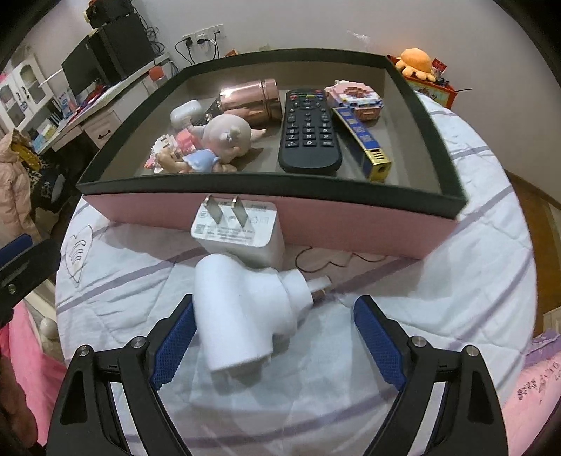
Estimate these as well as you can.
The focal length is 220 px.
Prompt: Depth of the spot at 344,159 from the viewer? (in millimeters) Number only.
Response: 157

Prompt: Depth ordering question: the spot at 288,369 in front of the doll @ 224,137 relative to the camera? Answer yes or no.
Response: yes

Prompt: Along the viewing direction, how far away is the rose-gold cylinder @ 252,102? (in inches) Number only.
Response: 6.3

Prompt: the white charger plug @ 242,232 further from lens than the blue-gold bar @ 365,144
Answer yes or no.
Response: no

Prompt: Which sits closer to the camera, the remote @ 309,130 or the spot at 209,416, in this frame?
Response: spot at 209,416

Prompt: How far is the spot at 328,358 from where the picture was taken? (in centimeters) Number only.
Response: 10.0

